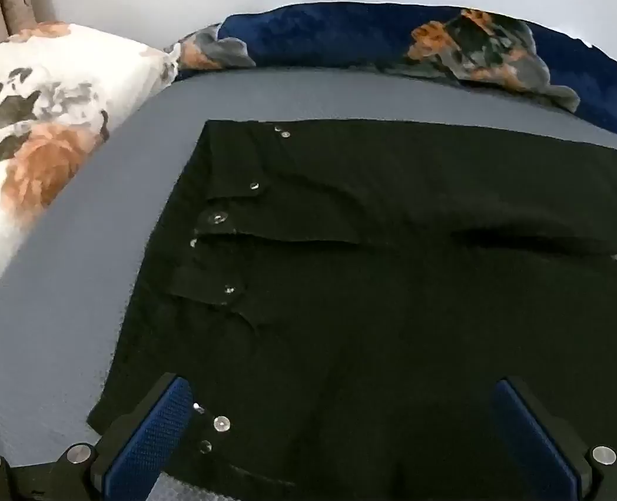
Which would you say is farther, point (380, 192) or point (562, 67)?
point (562, 67)

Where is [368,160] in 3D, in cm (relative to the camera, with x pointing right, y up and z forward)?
(5.9, 9.1, 35.3)

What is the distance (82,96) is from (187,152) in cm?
23.3

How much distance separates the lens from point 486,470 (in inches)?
6.62

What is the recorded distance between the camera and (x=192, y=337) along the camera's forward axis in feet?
0.786

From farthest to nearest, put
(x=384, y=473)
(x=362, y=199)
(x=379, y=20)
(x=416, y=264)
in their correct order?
(x=379, y=20) → (x=362, y=199) → (x=416, y=264) → (x=384, y=473)

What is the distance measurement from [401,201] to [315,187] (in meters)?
0.078

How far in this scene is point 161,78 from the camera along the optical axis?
0.540m

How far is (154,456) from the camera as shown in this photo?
0.080 m

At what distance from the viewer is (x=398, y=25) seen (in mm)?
452

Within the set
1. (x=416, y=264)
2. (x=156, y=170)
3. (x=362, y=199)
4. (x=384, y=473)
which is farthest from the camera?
(x=156, y=170)

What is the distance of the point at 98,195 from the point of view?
0.375 metres

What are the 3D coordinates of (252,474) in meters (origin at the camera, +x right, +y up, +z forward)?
(-0.035, -0.129, 0.181)

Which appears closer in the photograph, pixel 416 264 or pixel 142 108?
pixel 416 264

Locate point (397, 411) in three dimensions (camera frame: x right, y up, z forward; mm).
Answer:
(53, -97, 200)

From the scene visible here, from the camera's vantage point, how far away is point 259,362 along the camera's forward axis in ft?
0.745

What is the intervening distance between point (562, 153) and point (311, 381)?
41.2 centimetres

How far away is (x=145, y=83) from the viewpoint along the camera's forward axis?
1.686 feet

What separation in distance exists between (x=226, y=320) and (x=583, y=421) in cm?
26.2

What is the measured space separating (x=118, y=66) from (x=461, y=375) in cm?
63.1

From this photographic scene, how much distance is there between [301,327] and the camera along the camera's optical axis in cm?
24.2

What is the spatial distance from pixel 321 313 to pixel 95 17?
83.4cm

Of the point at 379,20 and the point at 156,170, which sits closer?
the point at 156,170
